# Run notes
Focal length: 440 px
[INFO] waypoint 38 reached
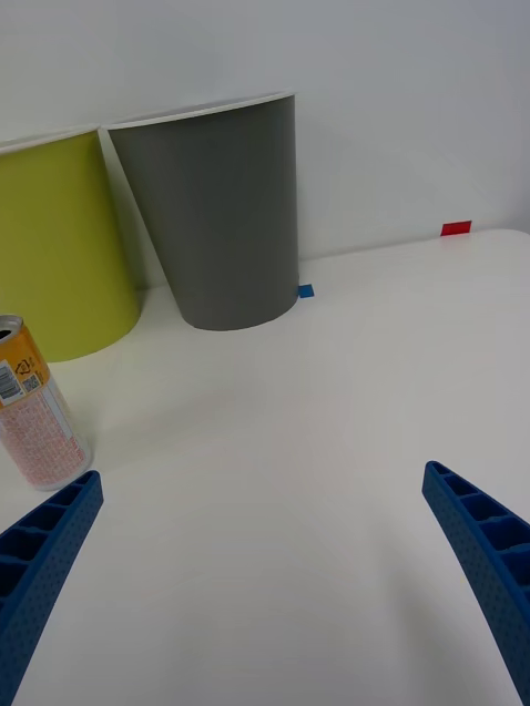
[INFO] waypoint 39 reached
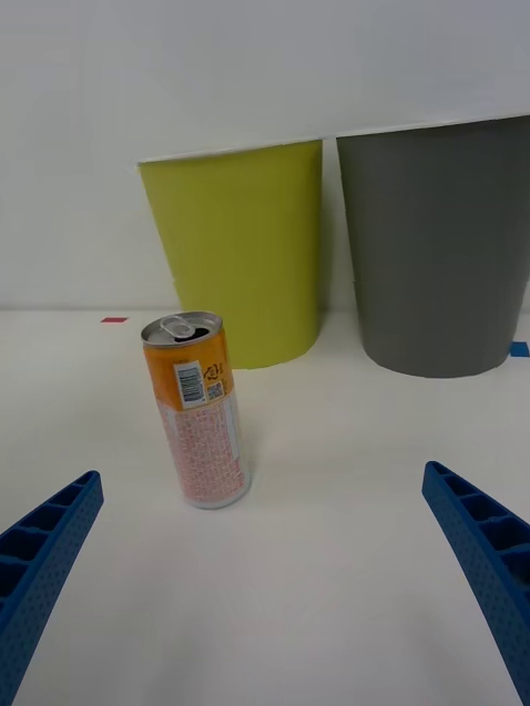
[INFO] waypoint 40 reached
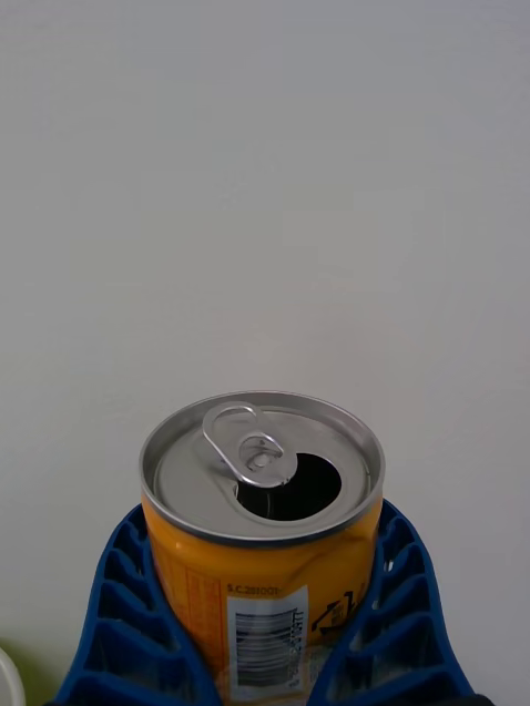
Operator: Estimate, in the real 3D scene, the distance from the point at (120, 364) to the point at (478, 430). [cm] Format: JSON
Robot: {"value_cm": 20.4}
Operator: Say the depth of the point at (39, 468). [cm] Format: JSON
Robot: {"value_cm": 26.2}
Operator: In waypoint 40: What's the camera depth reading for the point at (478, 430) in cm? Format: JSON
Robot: {"value_cm": 23.9}
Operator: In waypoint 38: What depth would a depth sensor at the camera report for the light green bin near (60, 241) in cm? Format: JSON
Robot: {"value_cm": 44.4}
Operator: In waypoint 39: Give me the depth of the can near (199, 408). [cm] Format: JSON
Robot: {"value_cm": 26.8}
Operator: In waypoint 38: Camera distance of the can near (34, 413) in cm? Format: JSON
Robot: {"value_cm": 30.2}
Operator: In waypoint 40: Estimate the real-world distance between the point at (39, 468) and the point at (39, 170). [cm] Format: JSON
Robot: {"value_cm": 17.3}
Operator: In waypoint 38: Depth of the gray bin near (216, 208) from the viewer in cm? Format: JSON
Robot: {"value_cm": 42.0}
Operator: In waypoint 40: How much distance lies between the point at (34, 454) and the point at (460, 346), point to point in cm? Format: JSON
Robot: {"value_cm": 25.5}
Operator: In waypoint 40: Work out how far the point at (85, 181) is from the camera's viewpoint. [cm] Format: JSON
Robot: {"value_cm": 23.3}
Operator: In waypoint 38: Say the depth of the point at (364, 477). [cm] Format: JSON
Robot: {"value_cm": 30.7}
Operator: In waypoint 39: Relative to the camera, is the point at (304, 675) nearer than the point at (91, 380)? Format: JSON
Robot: {"value": true}
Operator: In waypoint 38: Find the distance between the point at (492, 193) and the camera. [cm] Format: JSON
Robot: {"value_cm": 62.7}
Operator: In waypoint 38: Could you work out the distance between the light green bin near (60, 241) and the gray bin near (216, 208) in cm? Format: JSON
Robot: {"value_cm": 16.7}
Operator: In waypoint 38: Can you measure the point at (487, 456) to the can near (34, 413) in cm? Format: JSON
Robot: {"value_cm": 32.0}
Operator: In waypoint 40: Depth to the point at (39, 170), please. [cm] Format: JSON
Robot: {"value_cm": 23.4}
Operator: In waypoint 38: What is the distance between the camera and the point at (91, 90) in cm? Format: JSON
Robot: {"value_cm": 51.5}
